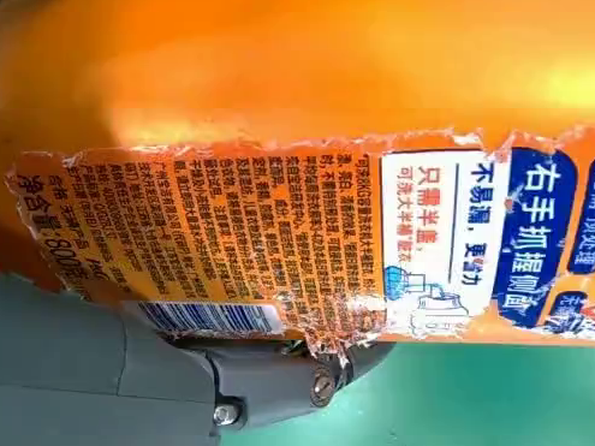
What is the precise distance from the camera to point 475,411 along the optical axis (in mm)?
325

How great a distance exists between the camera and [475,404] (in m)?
0.317

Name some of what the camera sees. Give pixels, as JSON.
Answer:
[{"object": "bottle", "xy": [397, 116]}]

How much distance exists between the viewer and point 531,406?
1.047 feet

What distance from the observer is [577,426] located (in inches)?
13.42
